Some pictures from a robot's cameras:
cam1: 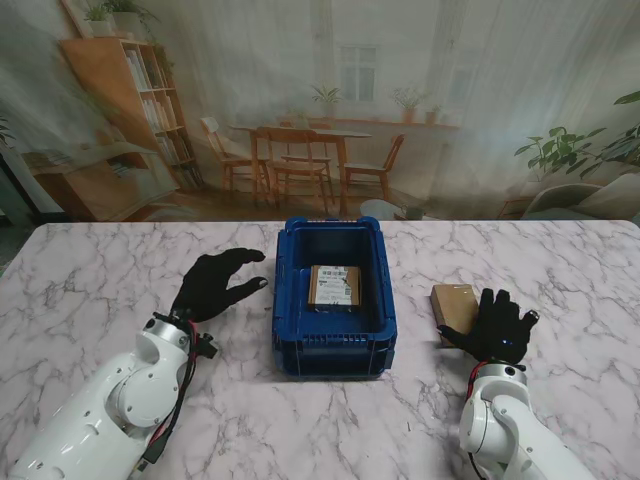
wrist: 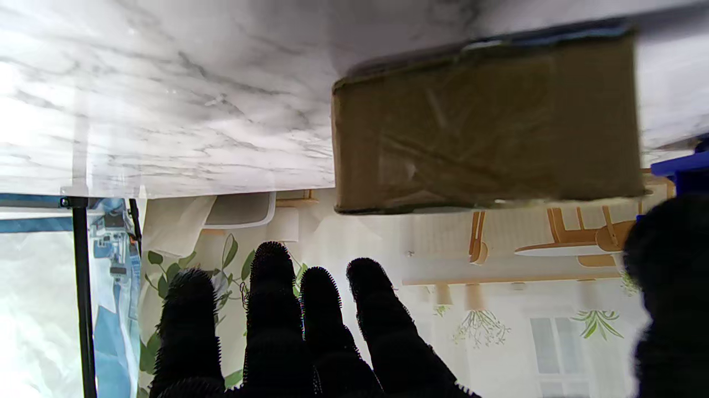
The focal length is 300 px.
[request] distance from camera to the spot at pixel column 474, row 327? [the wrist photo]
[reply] 23 inches.
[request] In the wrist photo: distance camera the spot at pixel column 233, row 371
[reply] 22 inches.
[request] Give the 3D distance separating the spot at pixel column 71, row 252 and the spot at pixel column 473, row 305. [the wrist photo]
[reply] 71 inches.
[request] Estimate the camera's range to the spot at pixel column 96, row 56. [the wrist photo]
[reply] 3 inches.
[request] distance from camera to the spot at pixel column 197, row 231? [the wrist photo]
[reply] 25 inches.
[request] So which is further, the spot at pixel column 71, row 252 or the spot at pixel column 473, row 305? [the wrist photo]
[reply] The spot at pixel column 71, row 252.
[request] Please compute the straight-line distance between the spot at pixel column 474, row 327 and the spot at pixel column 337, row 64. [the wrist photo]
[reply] 24 inches.
